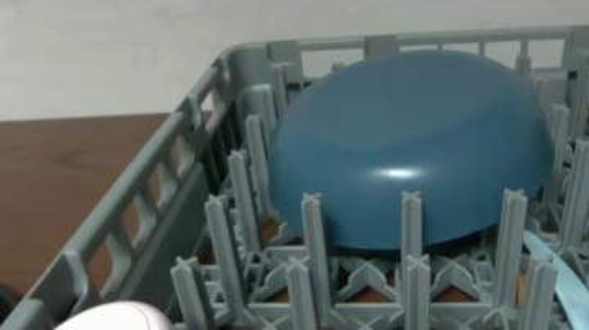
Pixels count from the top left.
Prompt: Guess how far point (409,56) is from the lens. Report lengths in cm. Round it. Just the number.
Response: 40

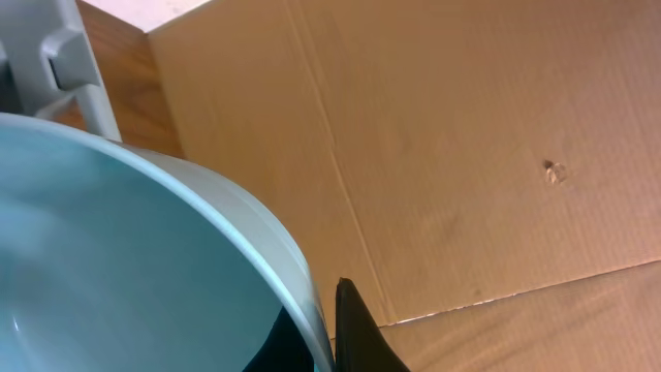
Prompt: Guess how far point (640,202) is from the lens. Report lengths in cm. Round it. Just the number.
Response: 31

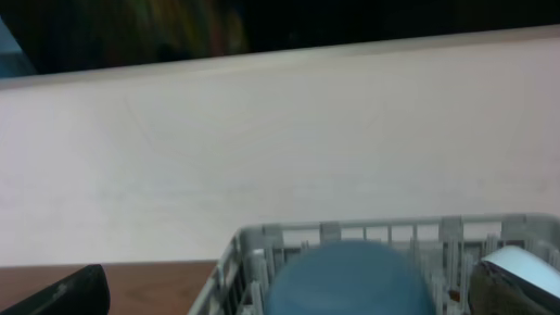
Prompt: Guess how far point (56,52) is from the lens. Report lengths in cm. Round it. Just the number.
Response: 66

